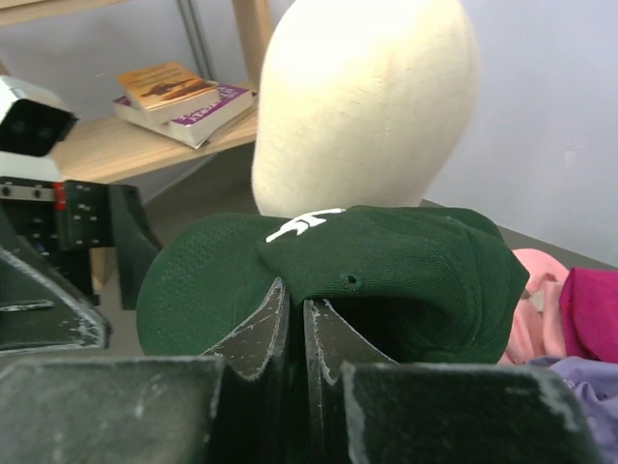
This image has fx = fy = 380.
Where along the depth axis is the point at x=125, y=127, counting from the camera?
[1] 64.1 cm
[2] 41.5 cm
1
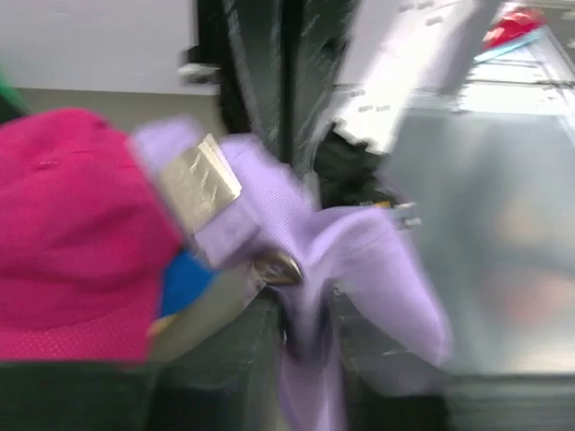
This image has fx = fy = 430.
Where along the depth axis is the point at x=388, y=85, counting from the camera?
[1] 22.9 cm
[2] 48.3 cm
2
